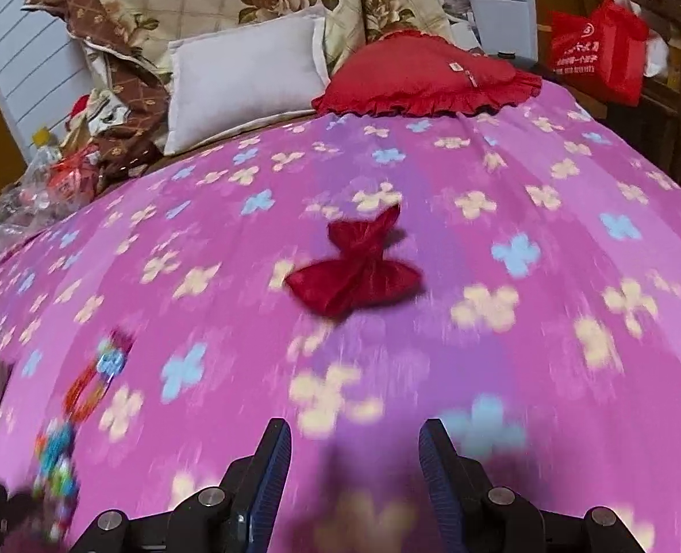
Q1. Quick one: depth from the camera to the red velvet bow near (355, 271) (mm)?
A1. Looks like 218 mm.

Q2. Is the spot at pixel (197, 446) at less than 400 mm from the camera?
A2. yes

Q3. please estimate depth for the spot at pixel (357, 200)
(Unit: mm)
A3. That's 323 mm.

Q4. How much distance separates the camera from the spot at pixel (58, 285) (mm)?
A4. The spot at pixel (58, 285) sits about 375 mm away.

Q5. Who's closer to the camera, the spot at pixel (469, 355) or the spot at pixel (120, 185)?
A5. I'd say the spot at pixel (469, 355).

